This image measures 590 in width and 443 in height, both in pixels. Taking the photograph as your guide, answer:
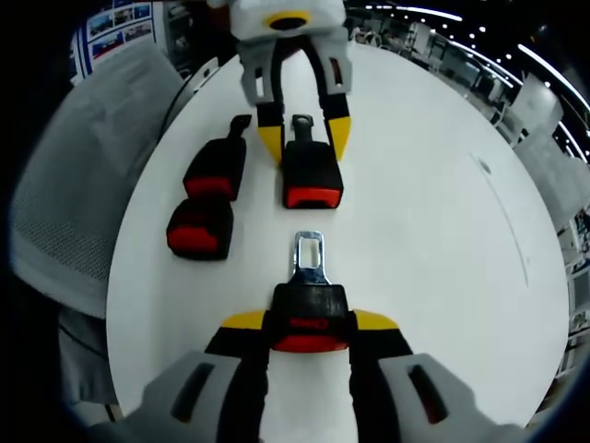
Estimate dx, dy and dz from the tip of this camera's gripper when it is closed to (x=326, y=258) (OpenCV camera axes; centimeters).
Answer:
(1.6, -3.5, 3.0)

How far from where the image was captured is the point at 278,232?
16.4 centimetres

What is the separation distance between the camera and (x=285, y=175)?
0.532 ft

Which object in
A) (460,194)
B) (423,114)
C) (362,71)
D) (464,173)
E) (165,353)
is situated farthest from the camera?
(362,71)

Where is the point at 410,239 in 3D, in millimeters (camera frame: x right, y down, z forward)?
(107, 13, 170)

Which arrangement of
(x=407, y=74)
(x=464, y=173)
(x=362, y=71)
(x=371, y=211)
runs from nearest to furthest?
(x=371, y=211) < (x=464, y=173) < (x=362, y=71) < (x=407, y=74)

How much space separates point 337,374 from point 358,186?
174 millimetres

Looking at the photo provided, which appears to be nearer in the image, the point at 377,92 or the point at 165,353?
the point at 165,353

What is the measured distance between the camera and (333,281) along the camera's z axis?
0.147 m

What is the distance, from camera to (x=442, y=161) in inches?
9.53

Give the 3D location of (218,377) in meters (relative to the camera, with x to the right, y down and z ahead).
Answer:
(-0.029, 0.052, 0.048)

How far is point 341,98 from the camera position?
0.457ft

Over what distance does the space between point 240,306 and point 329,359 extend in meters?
0.077

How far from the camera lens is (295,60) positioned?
450 millimetres

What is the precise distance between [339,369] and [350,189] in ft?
0.538

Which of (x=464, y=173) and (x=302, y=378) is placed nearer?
(x=302, y=378)

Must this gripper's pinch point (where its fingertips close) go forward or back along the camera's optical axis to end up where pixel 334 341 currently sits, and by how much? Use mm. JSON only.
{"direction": "back", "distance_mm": 23}

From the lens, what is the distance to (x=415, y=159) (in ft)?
0.764

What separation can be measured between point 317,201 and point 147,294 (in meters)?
0.175

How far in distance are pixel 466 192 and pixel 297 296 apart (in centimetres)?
29.2

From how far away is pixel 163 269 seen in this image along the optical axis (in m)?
0.137

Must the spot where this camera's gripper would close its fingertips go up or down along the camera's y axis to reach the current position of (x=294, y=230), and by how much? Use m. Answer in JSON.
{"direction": "up", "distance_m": 0.058}

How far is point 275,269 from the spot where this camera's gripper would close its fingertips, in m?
0.043

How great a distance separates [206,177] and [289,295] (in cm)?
11.5

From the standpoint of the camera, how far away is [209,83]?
334 mm

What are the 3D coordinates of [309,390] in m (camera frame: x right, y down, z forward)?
(0.006, 0.119, 0.104)

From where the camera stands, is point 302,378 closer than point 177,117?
Yes
